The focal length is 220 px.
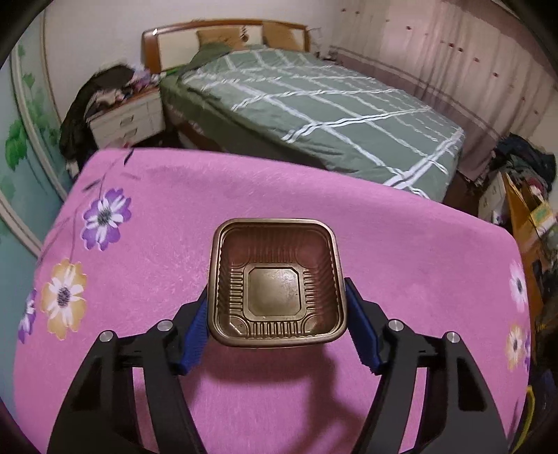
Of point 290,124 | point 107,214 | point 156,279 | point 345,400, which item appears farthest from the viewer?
point 290,124

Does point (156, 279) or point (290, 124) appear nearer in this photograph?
point (156, 279)

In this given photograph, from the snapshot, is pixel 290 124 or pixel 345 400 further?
pixel 290 124

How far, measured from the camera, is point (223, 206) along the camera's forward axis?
16.2cm

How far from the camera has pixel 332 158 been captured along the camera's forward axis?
54.8 centimetres

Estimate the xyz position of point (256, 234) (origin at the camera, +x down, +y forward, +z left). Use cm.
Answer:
(0.2, 12.6, 1.2)

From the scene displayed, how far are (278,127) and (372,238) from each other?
600 mm

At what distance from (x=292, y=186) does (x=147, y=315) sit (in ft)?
0.481

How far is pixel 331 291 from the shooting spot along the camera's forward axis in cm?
11.3

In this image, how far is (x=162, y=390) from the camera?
0.042 metres

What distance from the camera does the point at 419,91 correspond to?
5.784 feet

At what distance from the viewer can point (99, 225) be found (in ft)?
0.473

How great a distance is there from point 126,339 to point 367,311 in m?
0.104

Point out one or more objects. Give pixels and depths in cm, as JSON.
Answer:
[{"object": "nightstand", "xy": [129, 118], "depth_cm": 112.4}, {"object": "pink flowered tablecloth", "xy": [418, 265], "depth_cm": 14.8}, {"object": "brown square plastic tray", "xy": [275, 284], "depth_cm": 12.6}, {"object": "green checked bed", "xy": [314, 104], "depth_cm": 80.6}]

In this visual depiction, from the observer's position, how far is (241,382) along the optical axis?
101mm

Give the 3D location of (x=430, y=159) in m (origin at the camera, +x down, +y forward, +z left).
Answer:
(-0.266, 0.622, -0.572)

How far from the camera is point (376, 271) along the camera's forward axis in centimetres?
14.4

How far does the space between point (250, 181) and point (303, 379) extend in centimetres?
15.1
